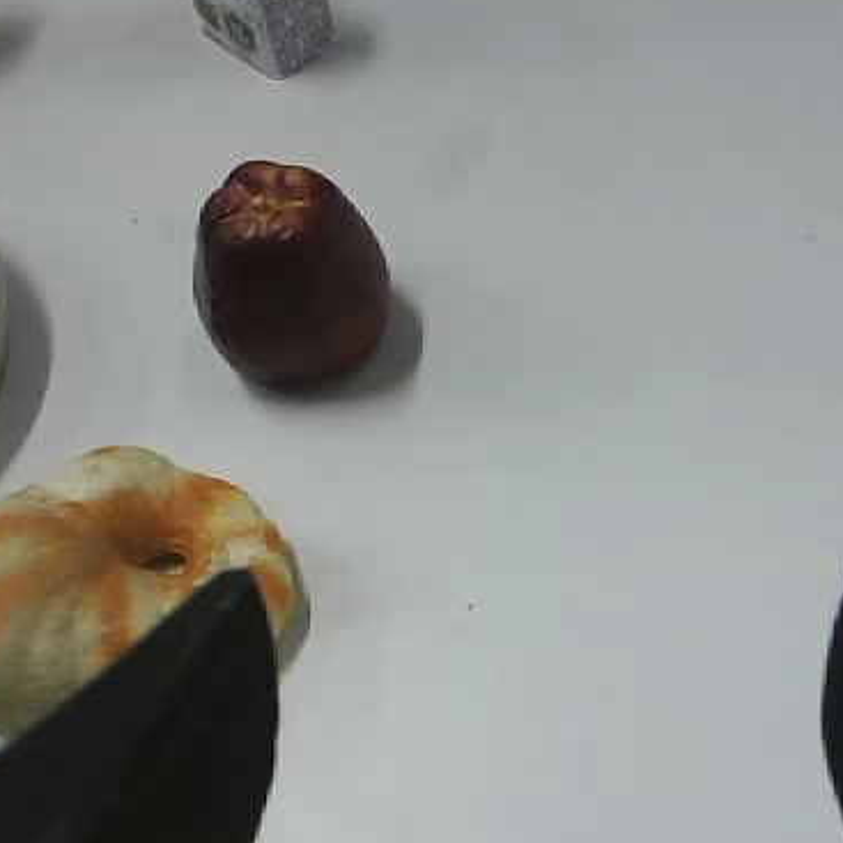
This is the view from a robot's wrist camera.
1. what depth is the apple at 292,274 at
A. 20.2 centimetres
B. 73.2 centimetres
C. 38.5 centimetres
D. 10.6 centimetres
C
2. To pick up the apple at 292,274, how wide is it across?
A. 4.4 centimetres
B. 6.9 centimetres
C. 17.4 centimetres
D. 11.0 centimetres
B
